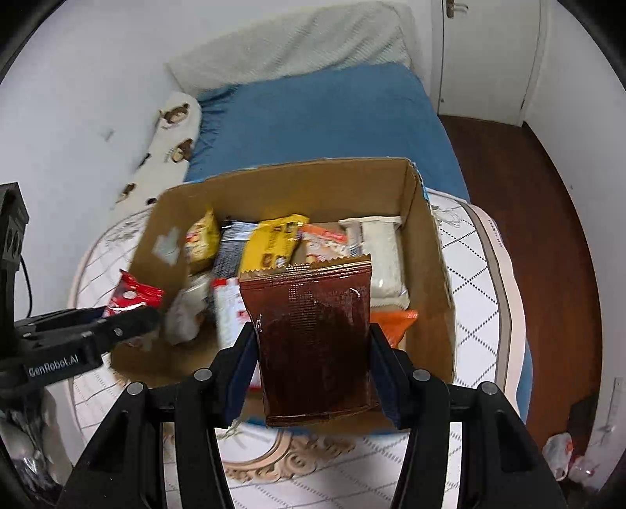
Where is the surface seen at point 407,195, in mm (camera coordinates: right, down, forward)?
(105, -76, 245)

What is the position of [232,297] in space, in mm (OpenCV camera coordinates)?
(-87, 36, 258)

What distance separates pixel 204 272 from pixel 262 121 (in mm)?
945

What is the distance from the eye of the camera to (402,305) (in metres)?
0.25

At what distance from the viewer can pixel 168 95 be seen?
106.9 centimetres

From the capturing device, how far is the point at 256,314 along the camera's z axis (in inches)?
4.01

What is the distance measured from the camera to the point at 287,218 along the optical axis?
31.3 cm

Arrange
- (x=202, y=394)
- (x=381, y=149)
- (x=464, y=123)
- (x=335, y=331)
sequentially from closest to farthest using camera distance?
1. (x=202, y=394)
2. (x=335, y=331)
3. (x=381, y=149)
4. (x=464, y=123)

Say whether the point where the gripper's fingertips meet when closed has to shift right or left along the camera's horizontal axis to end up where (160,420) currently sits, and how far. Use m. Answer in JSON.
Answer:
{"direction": "left", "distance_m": 0.050}

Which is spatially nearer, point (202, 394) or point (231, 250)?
point (202, 394)

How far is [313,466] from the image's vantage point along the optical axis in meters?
0.21

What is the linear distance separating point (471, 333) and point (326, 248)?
8.02 inches

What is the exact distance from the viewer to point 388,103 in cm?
83.9

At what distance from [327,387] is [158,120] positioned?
1.61 metres

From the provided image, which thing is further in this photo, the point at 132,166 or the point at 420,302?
the point at 132,166

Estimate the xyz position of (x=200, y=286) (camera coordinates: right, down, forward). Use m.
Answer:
(-0.136, 0.026, 0.275)

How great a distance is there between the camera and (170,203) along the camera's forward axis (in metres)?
0.30

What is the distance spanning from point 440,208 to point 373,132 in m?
0.61

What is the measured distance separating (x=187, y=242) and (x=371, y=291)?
0.806 ft

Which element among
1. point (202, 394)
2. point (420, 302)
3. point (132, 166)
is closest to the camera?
point (202, 394)

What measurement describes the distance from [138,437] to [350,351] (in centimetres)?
9.0

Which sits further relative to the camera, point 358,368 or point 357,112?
point 357,112

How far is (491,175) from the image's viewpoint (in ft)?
3.54

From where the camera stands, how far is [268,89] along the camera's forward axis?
3.538ft

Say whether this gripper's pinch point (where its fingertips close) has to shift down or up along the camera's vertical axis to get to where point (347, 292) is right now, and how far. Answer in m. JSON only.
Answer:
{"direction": "up", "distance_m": 0.025}

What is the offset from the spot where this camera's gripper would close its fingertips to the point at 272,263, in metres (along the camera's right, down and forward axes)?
(-0.045, -0.037, 0.146)

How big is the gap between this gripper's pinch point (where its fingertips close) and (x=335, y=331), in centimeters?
3.0
